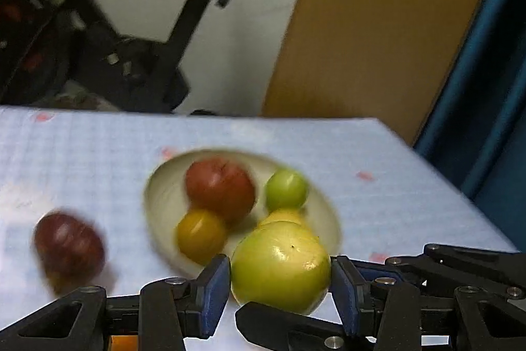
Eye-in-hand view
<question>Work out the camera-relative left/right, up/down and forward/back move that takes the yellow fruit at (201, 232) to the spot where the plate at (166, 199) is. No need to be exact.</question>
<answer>Left by 5 centimeters, up by 2 centimeters and forward by 6 centimeters</answer>
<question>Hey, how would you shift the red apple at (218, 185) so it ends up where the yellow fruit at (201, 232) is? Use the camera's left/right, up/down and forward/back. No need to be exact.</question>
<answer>Left by 1 centimeter, down by 4 centimeters and back by 3 centimeters</answer>
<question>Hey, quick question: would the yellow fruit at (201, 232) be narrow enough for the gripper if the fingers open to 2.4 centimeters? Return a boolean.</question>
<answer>False</answer>
